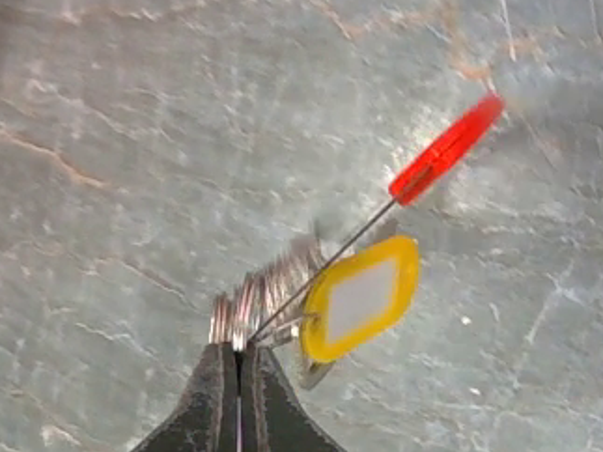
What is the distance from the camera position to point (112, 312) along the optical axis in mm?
360

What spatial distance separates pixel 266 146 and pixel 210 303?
0.071 m

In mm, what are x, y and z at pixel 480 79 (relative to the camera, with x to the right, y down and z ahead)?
(62, -50, 286)

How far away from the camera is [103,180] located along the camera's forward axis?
35.7 centimetres

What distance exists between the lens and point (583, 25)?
27.2 centimetres

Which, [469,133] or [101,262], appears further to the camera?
[101,262]

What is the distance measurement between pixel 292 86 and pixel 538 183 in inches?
3.93

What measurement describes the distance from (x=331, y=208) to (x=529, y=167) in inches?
2.92

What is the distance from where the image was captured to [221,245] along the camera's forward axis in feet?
1.096

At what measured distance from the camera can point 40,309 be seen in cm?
37.8

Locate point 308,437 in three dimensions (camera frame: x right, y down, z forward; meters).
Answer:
(0.001, 0.026, 0.098)

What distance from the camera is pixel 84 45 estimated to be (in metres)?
0.356

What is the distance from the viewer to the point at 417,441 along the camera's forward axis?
303mm

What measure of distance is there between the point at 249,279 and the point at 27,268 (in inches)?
4.81

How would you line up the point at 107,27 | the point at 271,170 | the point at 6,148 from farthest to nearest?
the point at 6,148 → the point at 107,27 → the point at 271,170

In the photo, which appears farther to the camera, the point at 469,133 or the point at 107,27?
the point at 107,27

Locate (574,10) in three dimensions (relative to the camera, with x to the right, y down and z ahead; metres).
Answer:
(0.089, -0.070, 0.273)

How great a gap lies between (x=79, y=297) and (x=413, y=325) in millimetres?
159

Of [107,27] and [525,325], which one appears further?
[107,27]

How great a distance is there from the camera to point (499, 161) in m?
0.285

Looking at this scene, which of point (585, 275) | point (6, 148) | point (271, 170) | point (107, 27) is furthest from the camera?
point (6, 148)

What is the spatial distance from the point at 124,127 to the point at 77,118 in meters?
0.026

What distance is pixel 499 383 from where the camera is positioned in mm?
289
